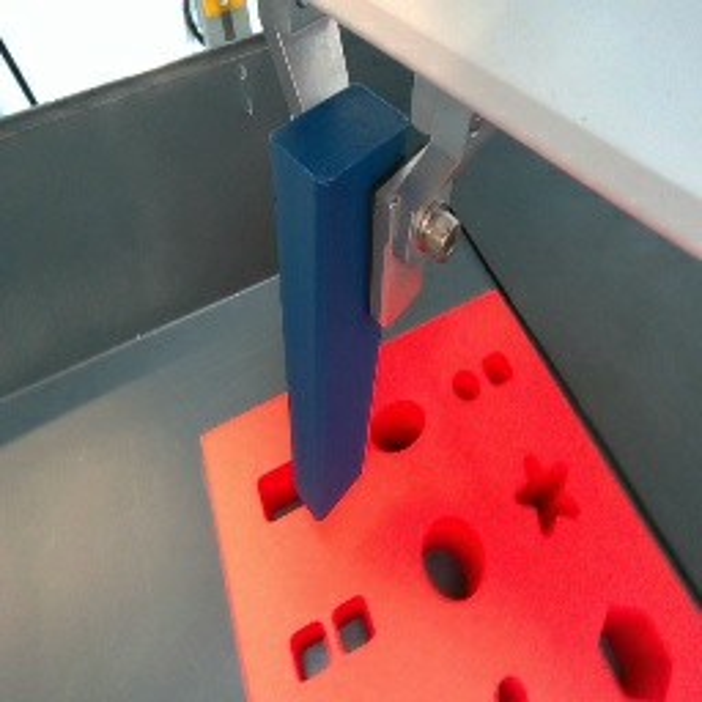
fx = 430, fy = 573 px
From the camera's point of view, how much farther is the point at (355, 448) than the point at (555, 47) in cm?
about 14.4 cm

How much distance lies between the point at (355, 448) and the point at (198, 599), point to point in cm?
about 15.5 cm

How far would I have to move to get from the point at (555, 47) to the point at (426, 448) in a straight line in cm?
about 22.3 cm

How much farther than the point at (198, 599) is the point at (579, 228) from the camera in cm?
about 5.6 cm

